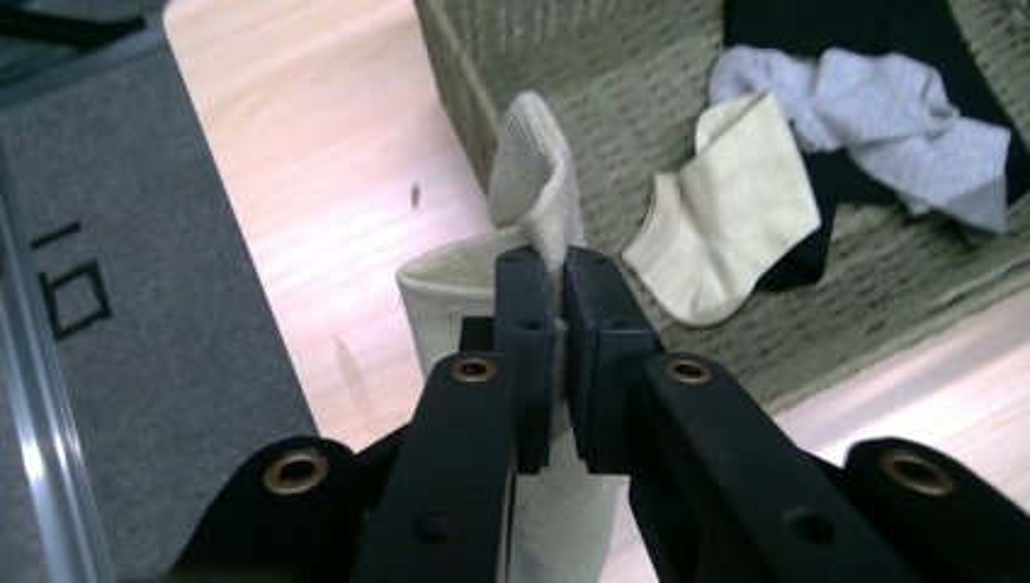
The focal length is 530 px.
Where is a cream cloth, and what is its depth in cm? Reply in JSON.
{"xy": [734, 212], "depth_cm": 30.8}
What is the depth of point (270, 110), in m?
0.355
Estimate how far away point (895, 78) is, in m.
0.327
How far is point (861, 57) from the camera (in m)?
0.342
